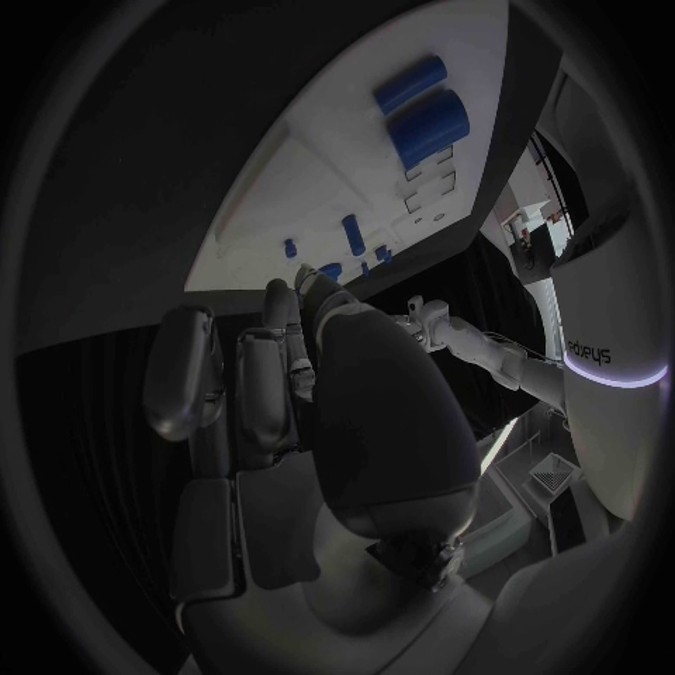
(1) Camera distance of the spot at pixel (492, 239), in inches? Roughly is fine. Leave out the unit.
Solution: 48
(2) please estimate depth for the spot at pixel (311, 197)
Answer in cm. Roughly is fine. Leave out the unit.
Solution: 15
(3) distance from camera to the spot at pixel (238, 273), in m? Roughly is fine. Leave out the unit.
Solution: 0.24
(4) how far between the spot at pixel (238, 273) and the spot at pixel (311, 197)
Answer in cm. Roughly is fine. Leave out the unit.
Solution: 15
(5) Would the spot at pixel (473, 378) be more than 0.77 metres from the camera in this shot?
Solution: yep
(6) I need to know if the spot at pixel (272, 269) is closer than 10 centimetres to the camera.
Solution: nope
